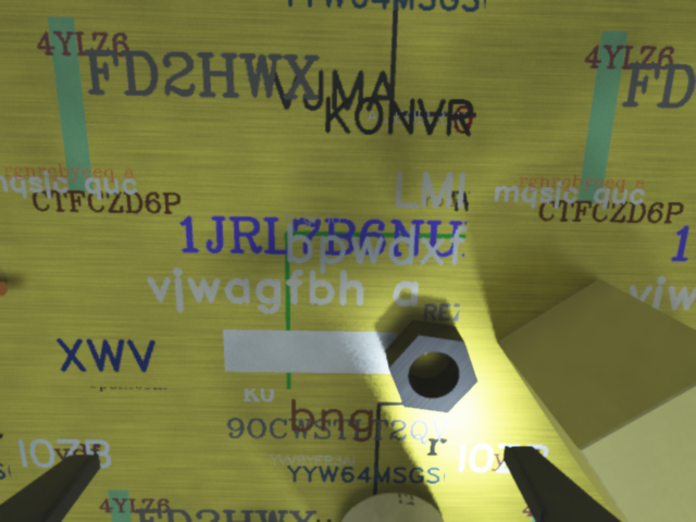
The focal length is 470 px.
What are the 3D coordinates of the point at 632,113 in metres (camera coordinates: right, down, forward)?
(0.109, -0.056, 0.178)

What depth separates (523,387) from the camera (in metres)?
0.207

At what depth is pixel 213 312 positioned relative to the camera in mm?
197

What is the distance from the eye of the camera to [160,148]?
0.180 m

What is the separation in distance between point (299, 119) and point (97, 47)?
7.8 centimetres

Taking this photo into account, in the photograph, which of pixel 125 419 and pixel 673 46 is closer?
pixel 673 46

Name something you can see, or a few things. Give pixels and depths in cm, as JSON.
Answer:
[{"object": "nut", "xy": [436, 386], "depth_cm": 19.7}, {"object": "block", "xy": [618, 397], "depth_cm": 13.8}]

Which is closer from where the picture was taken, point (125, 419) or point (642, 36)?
point (642, 36)

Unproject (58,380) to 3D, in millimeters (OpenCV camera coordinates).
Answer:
(-127, 52, 204)

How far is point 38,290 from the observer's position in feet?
0.635

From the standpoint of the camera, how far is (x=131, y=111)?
0.578ft

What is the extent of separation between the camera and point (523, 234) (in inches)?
7.47

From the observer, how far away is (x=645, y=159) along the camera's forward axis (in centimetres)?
18.3

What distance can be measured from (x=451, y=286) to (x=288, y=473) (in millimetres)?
116

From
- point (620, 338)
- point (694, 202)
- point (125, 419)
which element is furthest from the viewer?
point (125, 419)

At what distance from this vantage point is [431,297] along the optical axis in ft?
0.644

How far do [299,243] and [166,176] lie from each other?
58mm

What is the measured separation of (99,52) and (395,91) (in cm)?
11.0
